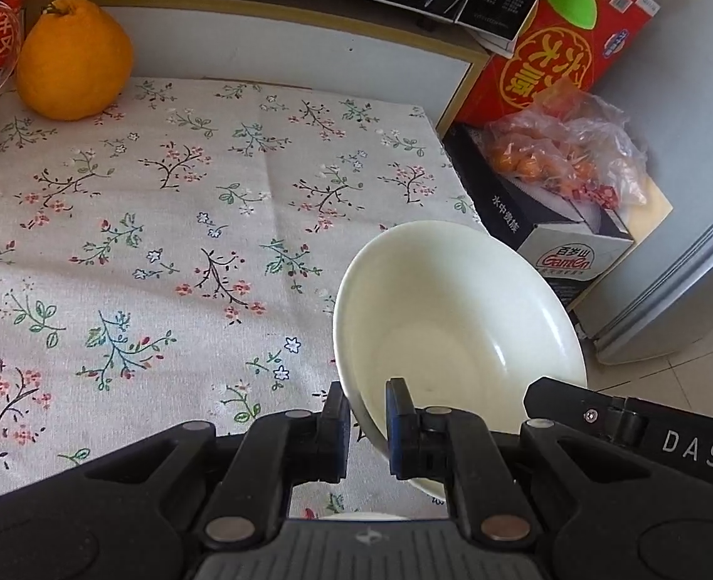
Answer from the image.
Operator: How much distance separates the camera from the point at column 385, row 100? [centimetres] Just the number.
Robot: 49.5
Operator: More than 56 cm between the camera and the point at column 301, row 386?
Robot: No
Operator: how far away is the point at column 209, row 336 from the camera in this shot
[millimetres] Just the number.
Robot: 249
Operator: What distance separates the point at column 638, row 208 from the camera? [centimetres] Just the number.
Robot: 68.2
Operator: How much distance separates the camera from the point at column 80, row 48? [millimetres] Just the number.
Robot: 261
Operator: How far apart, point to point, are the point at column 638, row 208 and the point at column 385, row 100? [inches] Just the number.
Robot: 19.2
